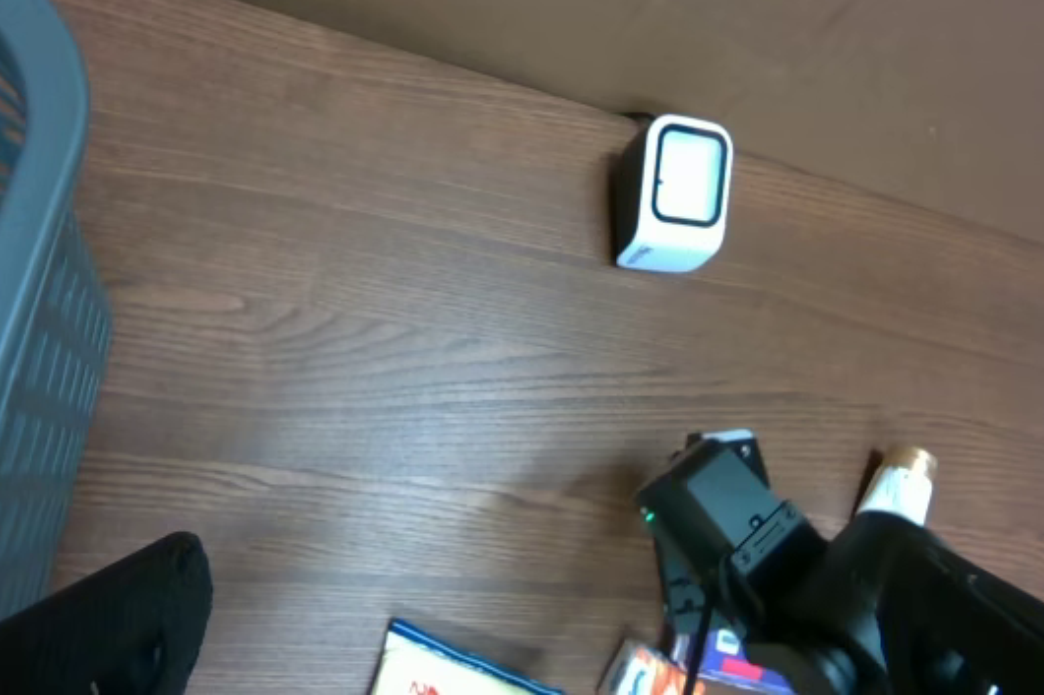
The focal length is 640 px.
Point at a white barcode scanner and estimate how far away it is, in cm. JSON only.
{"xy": [672, 176], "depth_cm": 55.5}
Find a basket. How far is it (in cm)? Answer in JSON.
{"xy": [2, 294], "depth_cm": 20.1}
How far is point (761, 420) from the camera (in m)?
0.635
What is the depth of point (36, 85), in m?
0.216
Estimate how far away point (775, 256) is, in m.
0.686
